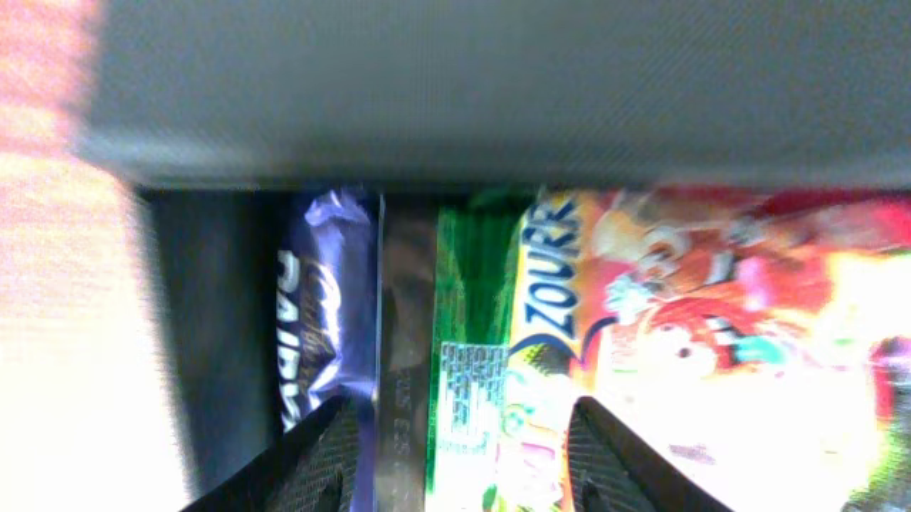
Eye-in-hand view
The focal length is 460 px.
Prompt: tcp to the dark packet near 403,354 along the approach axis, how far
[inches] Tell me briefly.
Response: 0.4 inches forward.

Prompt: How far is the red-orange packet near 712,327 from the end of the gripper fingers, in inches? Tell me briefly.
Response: Roughly 2.4 inches.

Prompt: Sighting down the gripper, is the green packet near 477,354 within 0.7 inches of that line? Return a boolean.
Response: True

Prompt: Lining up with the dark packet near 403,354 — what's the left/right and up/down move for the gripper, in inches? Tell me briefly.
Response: Go 0.4 inches left and 0.3 inches up.

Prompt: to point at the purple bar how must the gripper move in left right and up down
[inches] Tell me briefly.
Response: 1.2 inches left and 0.6 inches up.

